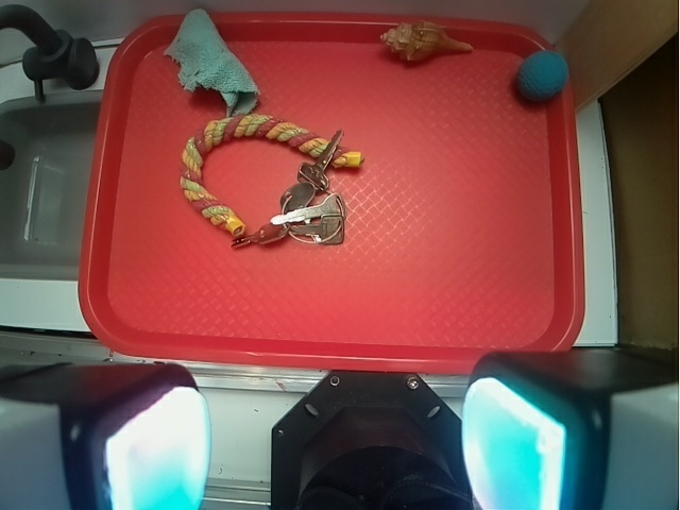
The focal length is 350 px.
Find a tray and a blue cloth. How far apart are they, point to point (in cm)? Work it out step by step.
Tray: pixel (425, 275), depth ≈ 28.7 cm
Blue cloth: pixel (213, 58), depth ≈ 28.4 cm
Difference in the image plane ≈ 25.2 cm
Depth difference = 28.7 - 28.4 = 0.3 cm
Straight-line distance = √(difference in the image plane² + depth difference²) = √(25.2² + 0.3²) = 25.2 cm
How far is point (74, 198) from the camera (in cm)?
32.6
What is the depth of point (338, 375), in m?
0.275
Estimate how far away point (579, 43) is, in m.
0.275
